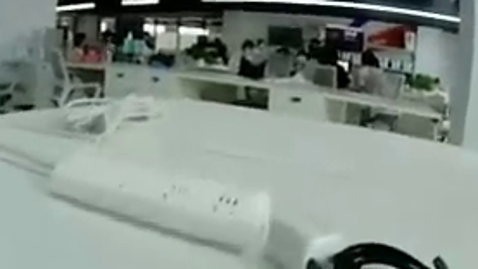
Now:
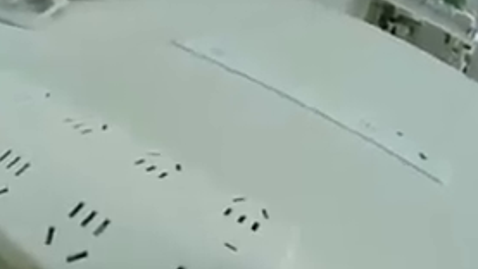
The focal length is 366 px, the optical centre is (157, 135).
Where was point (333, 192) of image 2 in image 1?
[290, 193]
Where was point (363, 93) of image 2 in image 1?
[314, 158]
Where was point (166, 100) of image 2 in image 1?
[192, 169]
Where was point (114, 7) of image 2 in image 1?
[143, 131]
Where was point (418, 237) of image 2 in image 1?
[345, 205]
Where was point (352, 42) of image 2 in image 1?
[312, 134]
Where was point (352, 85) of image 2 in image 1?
[307, 155]
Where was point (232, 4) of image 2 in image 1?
[221, 124]
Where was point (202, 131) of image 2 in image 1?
[214, 178]
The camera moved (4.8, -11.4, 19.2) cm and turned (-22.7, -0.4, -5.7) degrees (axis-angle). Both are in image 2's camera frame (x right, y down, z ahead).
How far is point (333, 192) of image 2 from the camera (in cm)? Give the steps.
In image 1: (290, 193)
Lens distortion: too large to triangulate
Depth by eye ≈ 21.1 cm
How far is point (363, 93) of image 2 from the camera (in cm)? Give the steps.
In image 1: (314, 158)
Lens distortion: too large to triangulate
Depth by eye ≈ 35.2 cm
